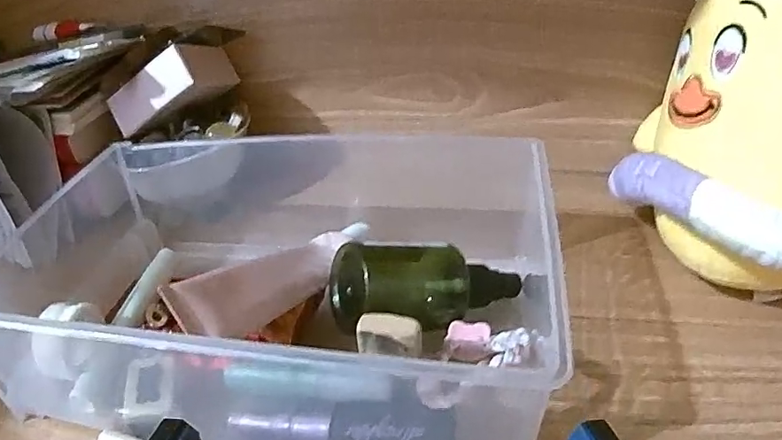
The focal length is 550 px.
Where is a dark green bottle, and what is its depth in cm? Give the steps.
Location: (427, 285)
Edge pixels: (424, 327), (427, 245)
Span in pixels = sqrt((427 - 424)^2 + (327 - 245)^2) = 82 px
Real span ≈ 3.6 cm
Distance = focal length * real span / span in pixels = 550 * 3.6 / 82 = 24.1 cm
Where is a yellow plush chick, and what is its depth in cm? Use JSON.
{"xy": [777, 101], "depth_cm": 18.7}
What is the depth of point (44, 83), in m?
0.285
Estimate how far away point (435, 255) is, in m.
0.241
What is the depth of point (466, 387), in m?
0.155
